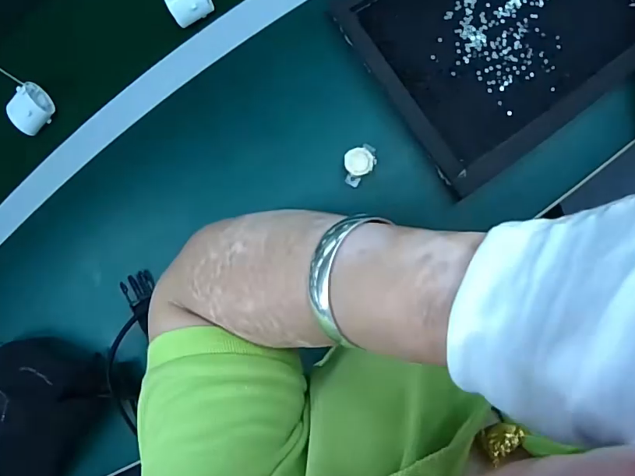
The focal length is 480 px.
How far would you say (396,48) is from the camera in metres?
0.407

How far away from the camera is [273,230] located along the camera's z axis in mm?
231

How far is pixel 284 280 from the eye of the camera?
0.218 metres

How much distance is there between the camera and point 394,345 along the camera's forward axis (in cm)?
17.6

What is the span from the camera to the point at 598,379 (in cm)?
9.5

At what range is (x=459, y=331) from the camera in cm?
15.1

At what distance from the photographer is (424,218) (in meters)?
0.426

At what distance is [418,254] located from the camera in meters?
0.176

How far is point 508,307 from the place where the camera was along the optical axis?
13.6cm
